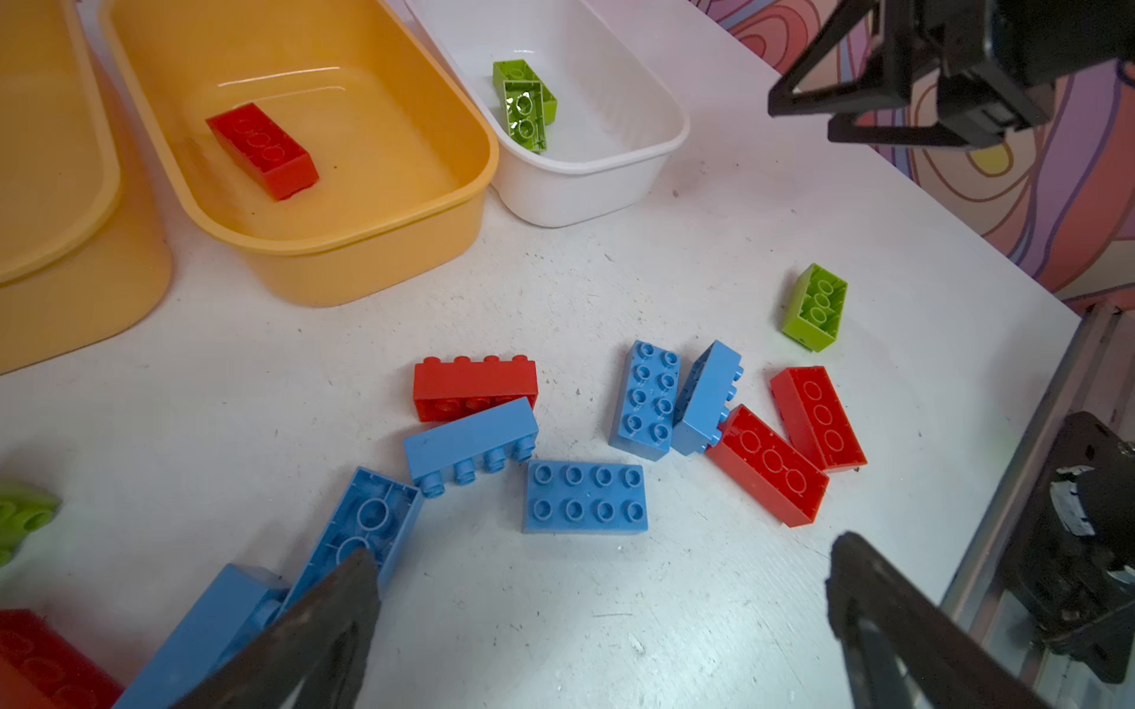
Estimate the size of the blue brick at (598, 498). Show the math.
True size ≈ 6.2 cm
Edge pixels: (527, 495), (645, 501)
Size in pixels = √((645 − 527)² + (501 − 495)²) = 118 px
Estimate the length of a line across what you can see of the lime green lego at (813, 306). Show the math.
True size ≈ 3.9 cm
Edge pixels: (791, 299), (840, 316)
Size in pixels = √((840 − 791)² + (316 − 299)²) = 52 px
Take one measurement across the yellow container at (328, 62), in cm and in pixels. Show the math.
True size ≈ 17.1 cm
Edge pixels: (170, 179), (433, 60)
Size in pixels = √((433 − 170)² + (179 − 60)²) = 289 px
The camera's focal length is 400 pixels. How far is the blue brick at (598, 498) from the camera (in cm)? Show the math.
Distance from the camera = focal length × true size / size in pixels = 400 × 6.2 / 118 = 21.0 cm
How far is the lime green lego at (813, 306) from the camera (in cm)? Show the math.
Distance from the camera = focal length × true size / size in pixels = 400 × 3.9 / 52 = 30.0 cm
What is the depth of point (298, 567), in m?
0.182
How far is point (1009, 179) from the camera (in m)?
0.460
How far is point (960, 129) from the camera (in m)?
0.204
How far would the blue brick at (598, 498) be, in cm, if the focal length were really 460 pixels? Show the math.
Distance from the camera = focal length × true size / size in pixels = 460 × 6.2 / 118 = 24.2 cm
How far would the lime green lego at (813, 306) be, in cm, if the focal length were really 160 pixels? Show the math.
Distance from the camera = focal length × true size / size in pixels = 160 × 3.9 / 52 = 12.0 cm
